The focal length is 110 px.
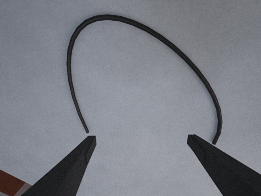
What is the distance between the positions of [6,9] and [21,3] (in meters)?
0.03

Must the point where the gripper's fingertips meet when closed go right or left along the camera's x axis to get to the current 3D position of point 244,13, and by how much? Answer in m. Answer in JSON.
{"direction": "right", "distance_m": 0.120}

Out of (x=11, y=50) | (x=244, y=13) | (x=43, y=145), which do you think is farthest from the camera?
(x=43, y=145)

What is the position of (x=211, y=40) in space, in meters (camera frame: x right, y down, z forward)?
(0.105, -0.074, 0.139)

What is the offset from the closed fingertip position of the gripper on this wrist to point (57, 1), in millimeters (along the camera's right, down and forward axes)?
(-107, -168, 30)

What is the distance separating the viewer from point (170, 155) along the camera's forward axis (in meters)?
0.24

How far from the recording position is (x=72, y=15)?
14.5cm

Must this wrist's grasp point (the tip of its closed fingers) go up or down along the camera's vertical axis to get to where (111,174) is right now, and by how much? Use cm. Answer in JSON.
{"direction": "down", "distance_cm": 16.7}

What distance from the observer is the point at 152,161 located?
25.3 cm

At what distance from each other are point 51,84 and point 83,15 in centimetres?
12.8

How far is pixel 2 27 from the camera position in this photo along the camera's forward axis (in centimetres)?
16.2

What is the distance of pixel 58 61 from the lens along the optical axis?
0.574ft

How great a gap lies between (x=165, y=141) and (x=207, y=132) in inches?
3.04

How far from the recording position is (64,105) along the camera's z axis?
8.35 inches

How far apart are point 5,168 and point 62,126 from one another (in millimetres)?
327

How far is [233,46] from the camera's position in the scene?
0.14 m

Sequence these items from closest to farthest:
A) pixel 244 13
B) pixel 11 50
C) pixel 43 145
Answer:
pixel 244 13 < pixel 11 50 < pixel 43 145

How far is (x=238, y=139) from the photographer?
200 millimetres

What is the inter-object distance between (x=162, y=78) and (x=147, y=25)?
74 millimetres

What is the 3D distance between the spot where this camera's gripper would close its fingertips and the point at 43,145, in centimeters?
29.7

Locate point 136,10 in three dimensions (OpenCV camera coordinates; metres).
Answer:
(0.007, -0.110, 0.134)

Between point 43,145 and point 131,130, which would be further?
point 43,145

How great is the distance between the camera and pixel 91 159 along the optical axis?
0.909 ft

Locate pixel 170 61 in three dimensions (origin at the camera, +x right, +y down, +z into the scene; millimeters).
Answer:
(58, -53, 155)

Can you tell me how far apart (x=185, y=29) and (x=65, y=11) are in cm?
16.0
